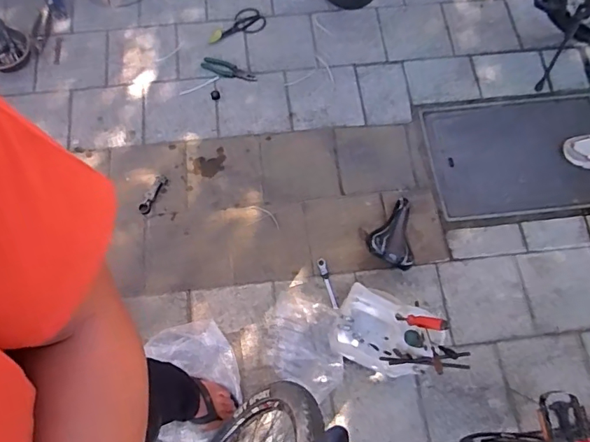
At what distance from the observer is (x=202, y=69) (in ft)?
5.334

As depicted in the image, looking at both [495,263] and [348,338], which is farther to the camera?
[495,263]

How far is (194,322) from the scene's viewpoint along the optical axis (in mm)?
1340

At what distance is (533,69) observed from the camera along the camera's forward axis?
1651 millimetres

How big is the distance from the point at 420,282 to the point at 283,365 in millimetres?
461

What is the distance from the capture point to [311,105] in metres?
1.594

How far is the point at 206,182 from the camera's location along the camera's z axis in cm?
150.3

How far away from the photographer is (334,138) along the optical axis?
1.550 meters

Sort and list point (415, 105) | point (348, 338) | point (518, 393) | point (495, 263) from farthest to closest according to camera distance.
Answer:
1. point (415, 105)
2. point (495, 263)
3. point (518, 393)
4. point (348, 338)

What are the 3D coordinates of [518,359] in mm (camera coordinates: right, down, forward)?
(612, 380, 1326)

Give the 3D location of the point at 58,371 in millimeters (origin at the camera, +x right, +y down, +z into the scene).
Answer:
(-162, 103, 321)

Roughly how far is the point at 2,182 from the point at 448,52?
5.623ft

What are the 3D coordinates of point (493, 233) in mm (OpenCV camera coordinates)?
(603, 40, 1472)

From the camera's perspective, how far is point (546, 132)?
1.599 m

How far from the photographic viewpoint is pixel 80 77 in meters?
1.608

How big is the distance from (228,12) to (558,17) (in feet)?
3.613

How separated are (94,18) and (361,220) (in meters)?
1.189

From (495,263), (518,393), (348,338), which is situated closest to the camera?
(348,338)

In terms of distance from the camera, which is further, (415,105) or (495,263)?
(415,105)

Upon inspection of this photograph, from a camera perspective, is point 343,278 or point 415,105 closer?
point 343,278

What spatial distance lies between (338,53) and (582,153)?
849mm

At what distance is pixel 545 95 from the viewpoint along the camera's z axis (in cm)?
162.8

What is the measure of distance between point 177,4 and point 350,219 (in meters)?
1.013
